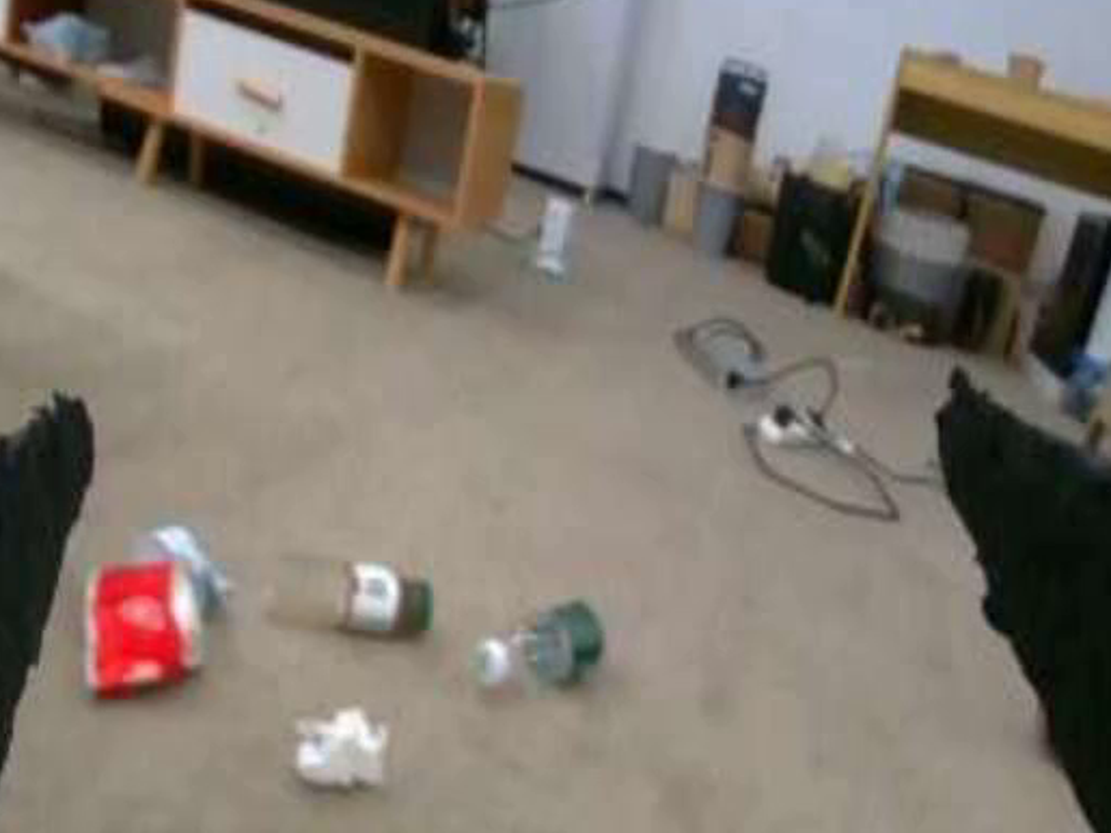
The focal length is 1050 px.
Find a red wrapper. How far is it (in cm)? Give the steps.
Pixel: (143, 620)
Opposite edges: (86, 632), (200, 626)
Apparent size = √((200 - 86)² + (632 - 626)²) = 114 px
Actual size ≈ 9.6 cm
Depth = focal length · actual size / apparent size = 1050 · 9.6 / 114 = 88.4 cm
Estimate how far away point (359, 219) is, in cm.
277.0
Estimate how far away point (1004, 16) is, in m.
4.47
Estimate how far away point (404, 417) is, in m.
1.64
